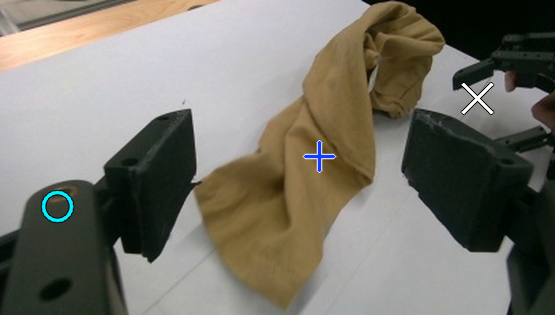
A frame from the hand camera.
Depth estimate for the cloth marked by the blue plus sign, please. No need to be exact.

28cm

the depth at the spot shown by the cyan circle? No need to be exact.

7cm

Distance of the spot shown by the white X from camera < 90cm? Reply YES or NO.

YES

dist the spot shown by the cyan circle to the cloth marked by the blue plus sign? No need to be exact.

23cm

